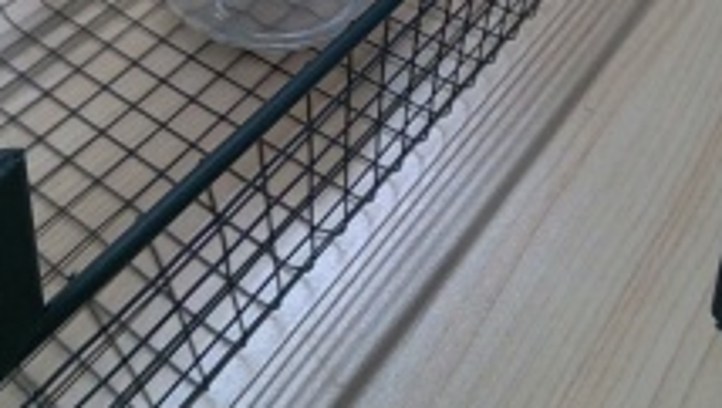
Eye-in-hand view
> What distance is the spot at pixel [625, 210] from the camera at?
208 mm.
> Which is the more distant of the spot at pixel [554, 59] and the spot at pixel [288, 322]?
The spot at pixel [554, 59].
> What's the z-distance of the spot at pixel [565, 291] from the camera?
195 mm.
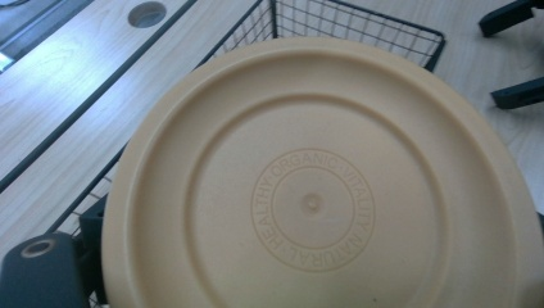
> What distance is the spot at pixel [386, 22] from the camera at?
318 mm.
> Which is the more distant of the spot at pixel [529, 167] and the spot at pixel [261, 155]?
The spot at pixel [529, 167].
> What's the z-distance of the spot at pixel [85, 167] from the camera?
263 mm.
